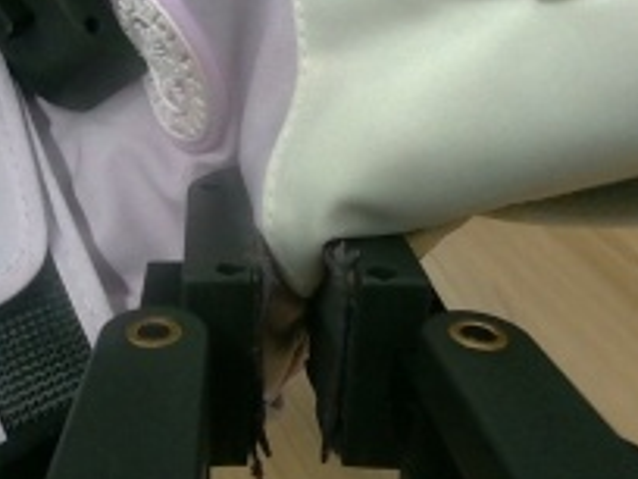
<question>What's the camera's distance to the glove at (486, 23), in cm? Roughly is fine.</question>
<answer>Roughly 7 cm from the viewpoint.</answer>
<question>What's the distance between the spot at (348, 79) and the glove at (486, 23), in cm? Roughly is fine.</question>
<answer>It's about 2 cm.</answer>
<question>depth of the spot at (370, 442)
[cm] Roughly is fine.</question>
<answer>Its depth is about 8 cm.</answer>
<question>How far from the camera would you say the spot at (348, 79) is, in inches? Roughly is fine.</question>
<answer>Approximately 3 in.</answer>
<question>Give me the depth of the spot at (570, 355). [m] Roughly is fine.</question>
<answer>Roughly 0.28 m.</answer>
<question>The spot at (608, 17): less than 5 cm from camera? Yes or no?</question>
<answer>no</answer>
